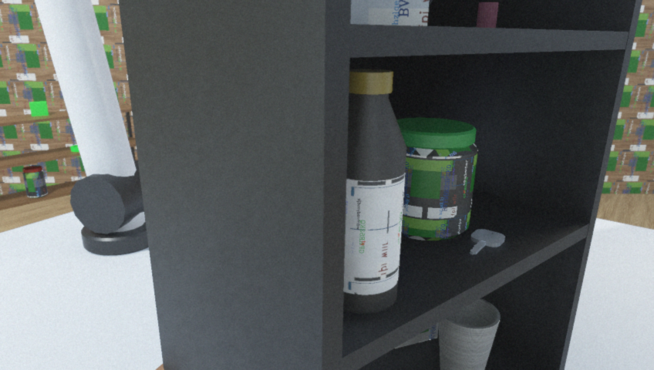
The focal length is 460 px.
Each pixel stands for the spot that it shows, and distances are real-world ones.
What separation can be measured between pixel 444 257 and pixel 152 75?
29.8 centimetres

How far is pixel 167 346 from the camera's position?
0.523 meters

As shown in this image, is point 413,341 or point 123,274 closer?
point 413,341

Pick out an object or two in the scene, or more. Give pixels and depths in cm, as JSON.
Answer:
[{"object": "cup", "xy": [468, 340], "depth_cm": 48.4}, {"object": "jar", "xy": [437, 177], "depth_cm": 40.8}, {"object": "bottle", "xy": [372, 194], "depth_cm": 29.2}, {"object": "key", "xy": [486, 240], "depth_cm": 42.7}]

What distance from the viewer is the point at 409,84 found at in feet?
2.068

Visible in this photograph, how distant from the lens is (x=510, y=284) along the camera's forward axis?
565mm

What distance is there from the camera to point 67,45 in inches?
29.74

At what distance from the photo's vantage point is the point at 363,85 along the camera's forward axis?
0.928 feet

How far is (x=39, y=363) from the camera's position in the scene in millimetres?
565

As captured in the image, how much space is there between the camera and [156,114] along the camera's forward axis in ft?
1.329

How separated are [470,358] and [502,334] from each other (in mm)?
118

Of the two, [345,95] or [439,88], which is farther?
[439,88]

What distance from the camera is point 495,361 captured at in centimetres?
55.5

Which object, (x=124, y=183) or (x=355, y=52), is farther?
(x=124, y=183)

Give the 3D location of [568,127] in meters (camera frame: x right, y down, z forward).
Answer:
(0.251, -0.060, 0.475)

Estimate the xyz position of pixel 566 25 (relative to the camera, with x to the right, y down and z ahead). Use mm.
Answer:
(239, -160, 458)

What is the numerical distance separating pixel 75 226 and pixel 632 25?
1.000 meters

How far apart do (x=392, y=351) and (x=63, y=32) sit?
708 mm
